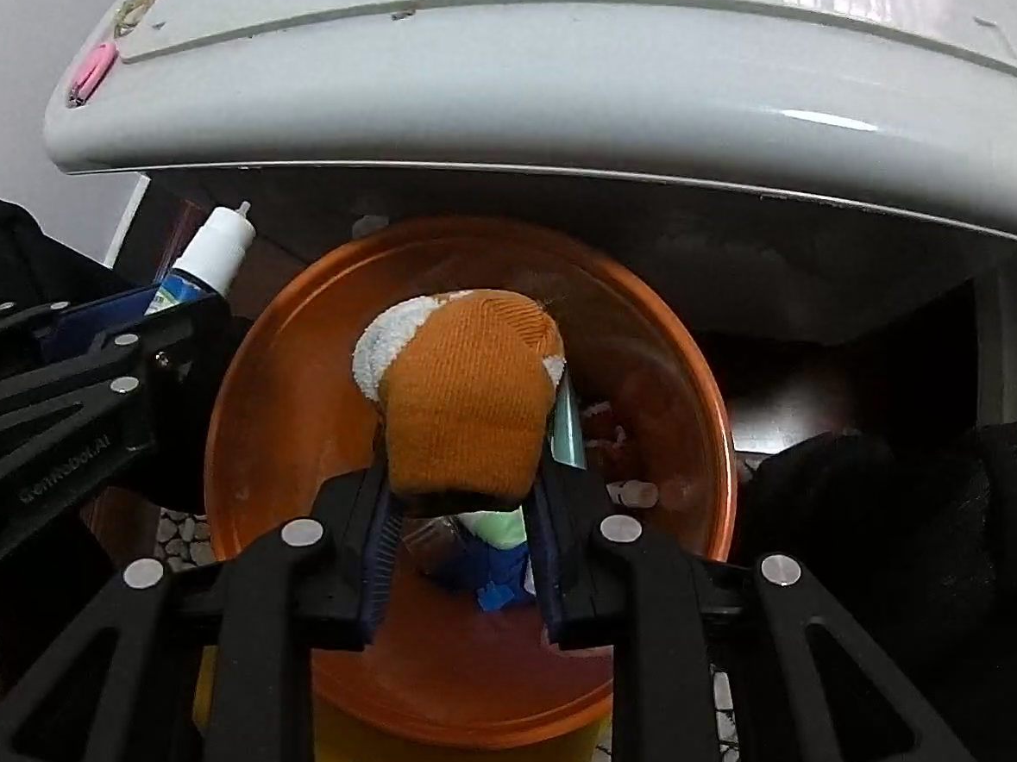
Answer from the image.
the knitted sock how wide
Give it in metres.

About 0.033 metres across.

